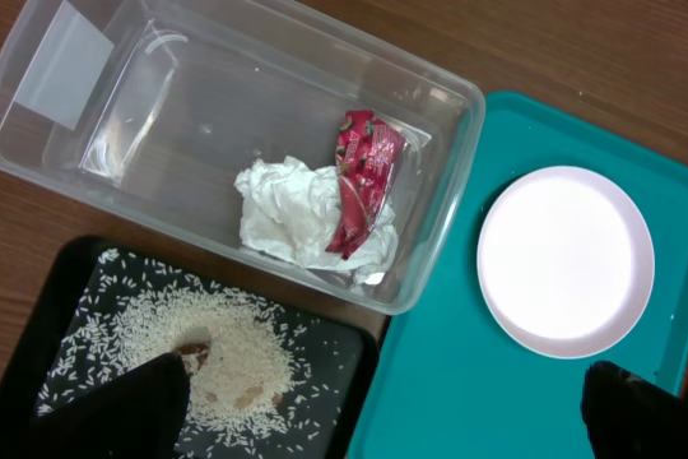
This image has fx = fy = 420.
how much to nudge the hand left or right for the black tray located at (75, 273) 26.8 centimetres left.
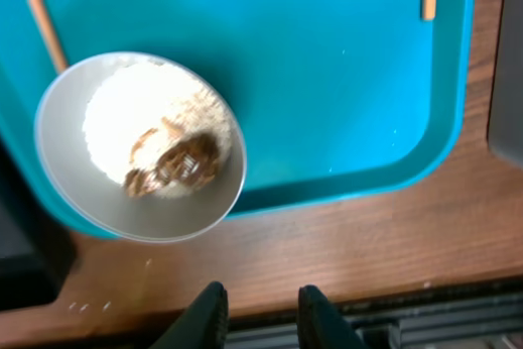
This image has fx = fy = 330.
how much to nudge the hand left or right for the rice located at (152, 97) 6.8 centimetres left.
